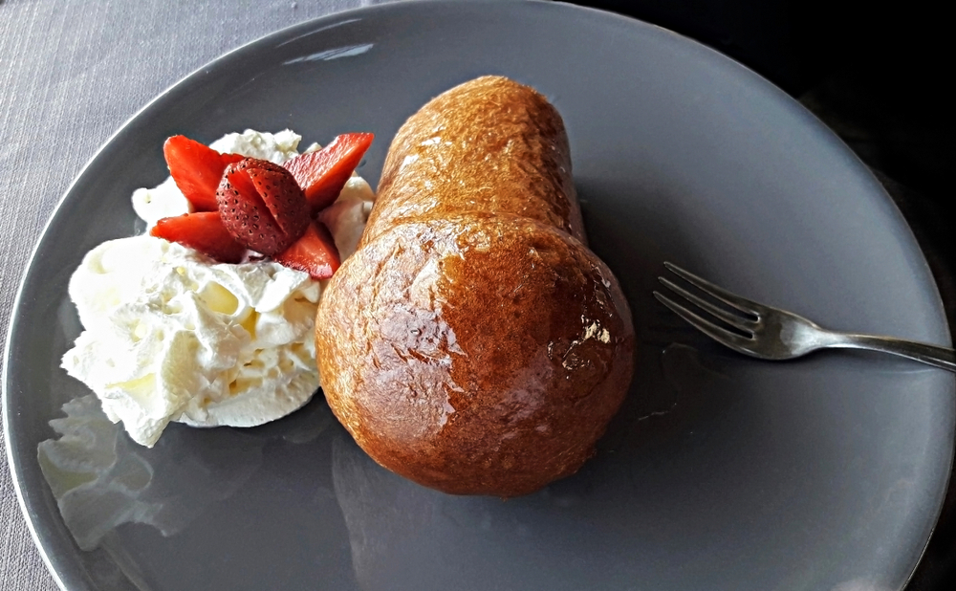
Operator: How far is the fork tine at pixel (707, 326) from me, looking through this camera, in mm?
Robot: 342 mm
Operator: How far is the whipped cream from me, looking through this camera, in mm?
Robot: 317 mm
Operator: How far is the sliced strawberry at pixel (262, 206) from me, looking through this camera, in mm?
Robot: 328 mm
Operator: How far is the red strawberry slice at pixel (201, 235) from me, looking through this camera, in mm?
Robot: 334 mm
Operator: How far is pixel (57, 168) from me, looking through this camera, in mm?
Robot: 406 mm
Operator: How far is pixel (355, 120) from me, looking through this camera, in mm?
Robot: 392 mm
Operator: How far does the camera sit from pixel (927, 314), in mm?
Robot: 337 mm
Operator: How far off is pixel (785, 326) from whoever took this picture, in mm?
Robot: 339 mm
